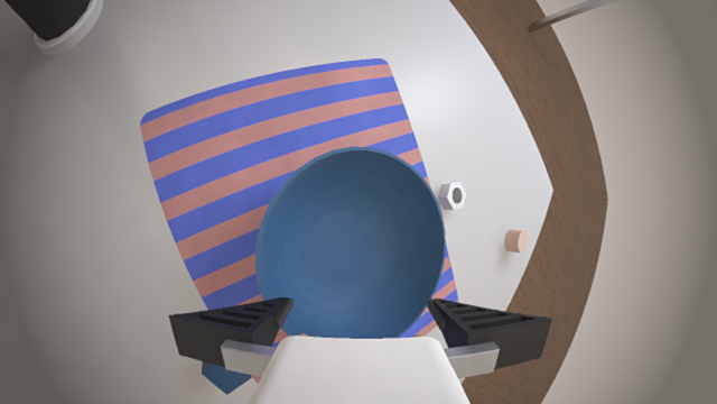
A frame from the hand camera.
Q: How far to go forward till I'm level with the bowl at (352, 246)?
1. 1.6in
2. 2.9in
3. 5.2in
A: 3
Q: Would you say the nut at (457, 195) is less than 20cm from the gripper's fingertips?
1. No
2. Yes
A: 1
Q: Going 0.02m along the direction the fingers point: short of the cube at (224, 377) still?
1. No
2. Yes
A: 2
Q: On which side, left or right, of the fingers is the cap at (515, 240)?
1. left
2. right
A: 2
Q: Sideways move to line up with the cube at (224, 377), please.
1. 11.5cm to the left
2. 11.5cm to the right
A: 1
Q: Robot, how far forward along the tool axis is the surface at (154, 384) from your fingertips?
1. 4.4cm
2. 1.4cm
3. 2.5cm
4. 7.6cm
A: 3
